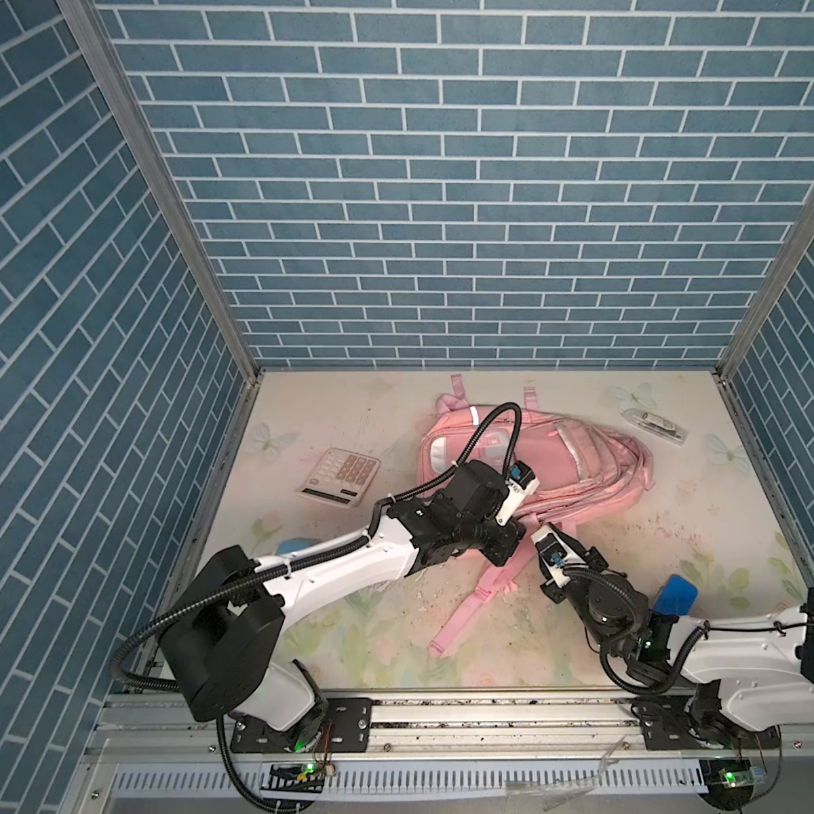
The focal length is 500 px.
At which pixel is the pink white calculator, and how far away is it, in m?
(340, 477), 1.011 m
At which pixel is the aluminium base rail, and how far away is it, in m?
(404, 732), 0.758 m
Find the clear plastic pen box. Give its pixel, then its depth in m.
(661, 427), 1.114 m
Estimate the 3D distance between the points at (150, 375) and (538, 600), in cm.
79.1
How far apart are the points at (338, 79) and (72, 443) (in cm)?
67.7
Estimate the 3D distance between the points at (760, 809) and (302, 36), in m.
1.285
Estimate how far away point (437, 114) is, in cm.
82.5
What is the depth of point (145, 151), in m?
0.842
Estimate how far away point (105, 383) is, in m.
0.770
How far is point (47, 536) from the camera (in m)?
0.661
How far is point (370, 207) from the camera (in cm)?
94.8
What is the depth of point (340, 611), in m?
0.865
